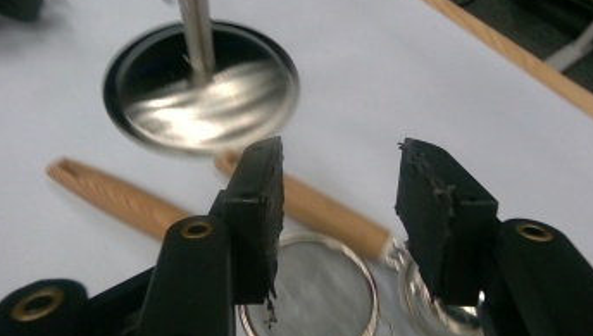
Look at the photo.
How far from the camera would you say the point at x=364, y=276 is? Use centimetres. 21.0
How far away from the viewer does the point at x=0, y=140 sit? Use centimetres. 24.8
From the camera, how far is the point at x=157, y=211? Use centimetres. 20.5
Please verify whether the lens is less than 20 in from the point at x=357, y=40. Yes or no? yes
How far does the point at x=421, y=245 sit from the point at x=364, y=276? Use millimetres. 131
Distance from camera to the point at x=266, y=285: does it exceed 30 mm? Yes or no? yes
